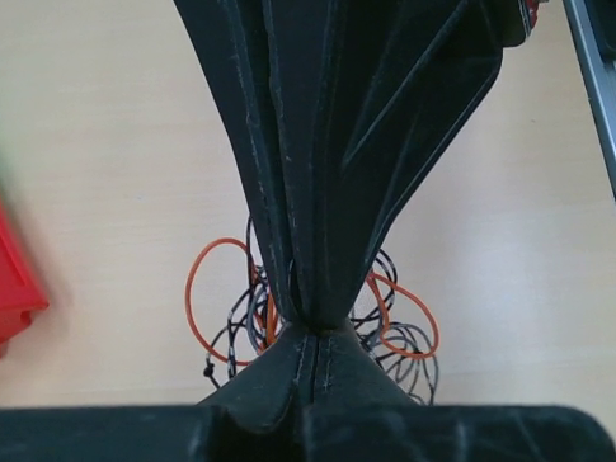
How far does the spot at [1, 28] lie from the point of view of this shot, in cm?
Roughly 46 centimetres
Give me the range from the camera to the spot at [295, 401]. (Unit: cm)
Roughly 8 centimetres
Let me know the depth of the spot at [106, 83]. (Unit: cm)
Roughly 42 centimetres
